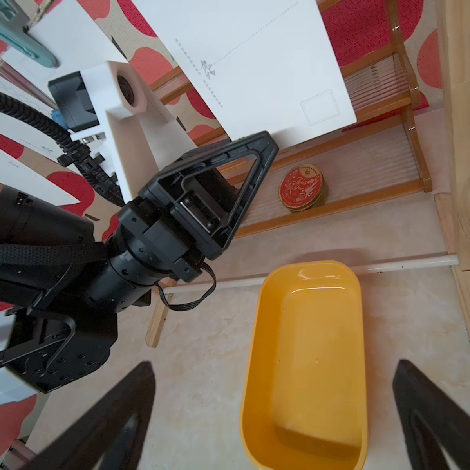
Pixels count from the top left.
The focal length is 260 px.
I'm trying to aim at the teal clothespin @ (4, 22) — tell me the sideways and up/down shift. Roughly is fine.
Getting the TCP in line with the teal clothespin @ (4, 22) takes 17 cm left and 12 cm up.
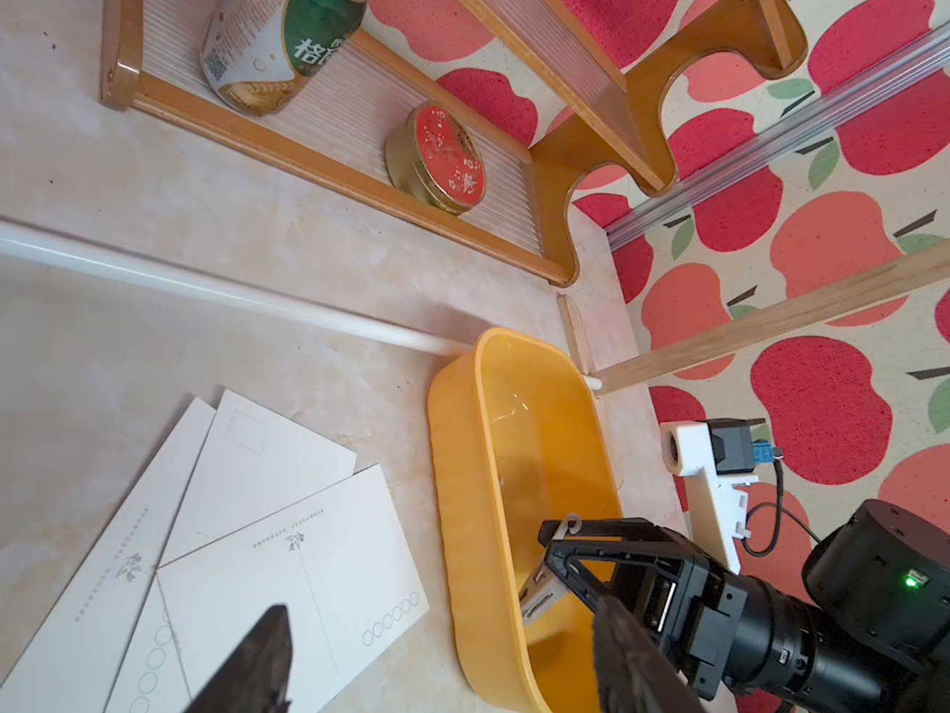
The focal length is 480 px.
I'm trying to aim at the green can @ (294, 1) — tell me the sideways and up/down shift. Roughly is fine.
Getting the TCP in line with the green can @ (294, 1) takes 8 cm left and 13 cm up.
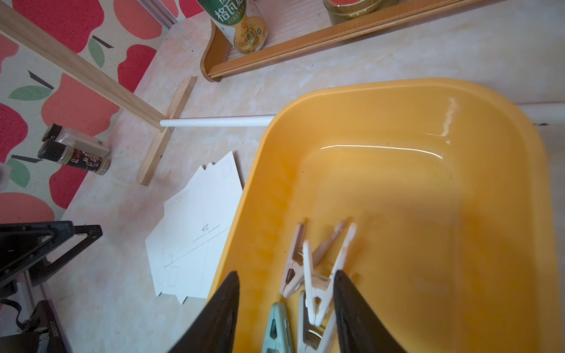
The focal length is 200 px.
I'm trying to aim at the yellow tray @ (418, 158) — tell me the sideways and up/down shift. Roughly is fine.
Getting the TCP in line with the yellow tray @ (418, 158) takes 11 cm right and 2 cm up.
